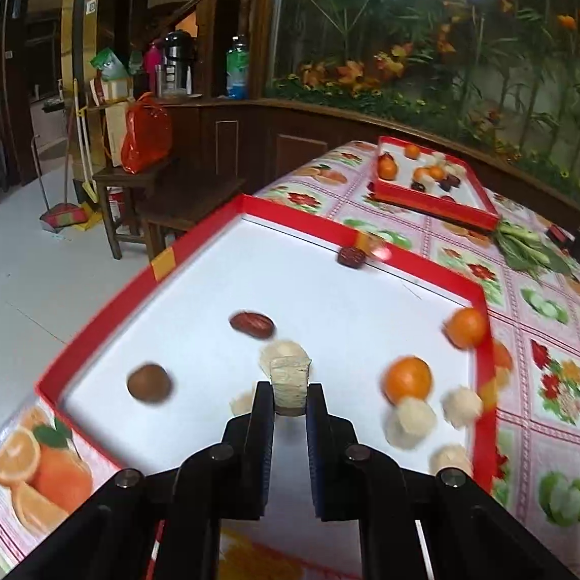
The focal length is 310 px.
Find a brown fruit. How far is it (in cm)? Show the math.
Pixel: (257, 325)
Edges: (231, 317), (274, 331)
Span in pixels = √((274 - 231)² + (331 - 317)²) = 45 px
Actual span ≈ 3.0 cm
Depth = focal length × actual span / span in pixels = 310 × 3.0 / 45 = 20.7 cm
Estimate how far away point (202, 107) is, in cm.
112.3
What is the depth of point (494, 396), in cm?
17.5
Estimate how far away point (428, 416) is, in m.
0.16
